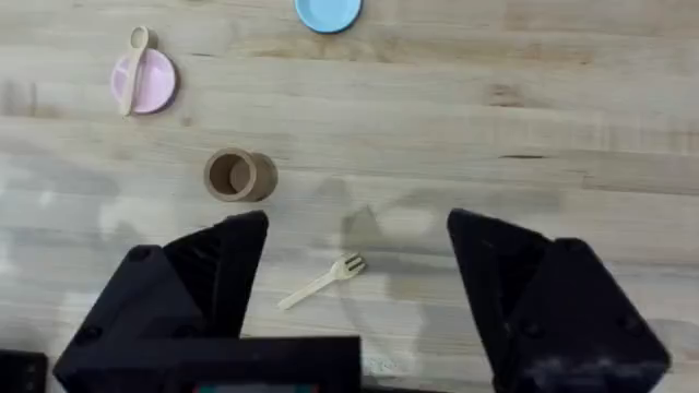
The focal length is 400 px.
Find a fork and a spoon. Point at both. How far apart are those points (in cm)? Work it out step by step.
Fork: at (351, 263), depth: about 46.5 cm
Spoon: at (139, 34), depth: about 49.5 cm
Difference across the image: about 38.4 cm
Depth difference = 49.5 - 46.5 = 3.0 cm
Straight-line distance = sqrt(difference across the image^2 + depth difference^2) = sqrt(38.4^2 + 3.0^2) = 38.5 cm
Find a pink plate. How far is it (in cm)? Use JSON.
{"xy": [156, 82], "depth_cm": 48.9}
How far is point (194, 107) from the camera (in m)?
0.490
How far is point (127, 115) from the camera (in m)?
0.481
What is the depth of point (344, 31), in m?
0.484
